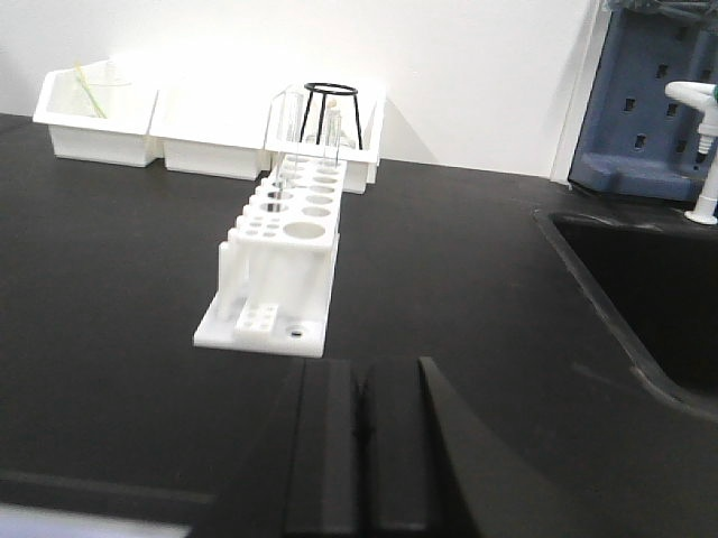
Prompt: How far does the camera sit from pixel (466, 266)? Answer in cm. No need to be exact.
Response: 61 cm.

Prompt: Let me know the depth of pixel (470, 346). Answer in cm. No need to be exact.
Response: 47 cm.

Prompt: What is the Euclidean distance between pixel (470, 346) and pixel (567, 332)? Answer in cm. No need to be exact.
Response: 10 cm.

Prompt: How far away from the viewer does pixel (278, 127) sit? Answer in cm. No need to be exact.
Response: 77 cm.

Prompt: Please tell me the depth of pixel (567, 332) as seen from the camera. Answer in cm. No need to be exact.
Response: 51 cm.

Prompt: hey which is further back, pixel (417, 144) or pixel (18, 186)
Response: Pixel (417, 144).

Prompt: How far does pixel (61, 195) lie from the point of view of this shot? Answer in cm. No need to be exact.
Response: 67 cm.

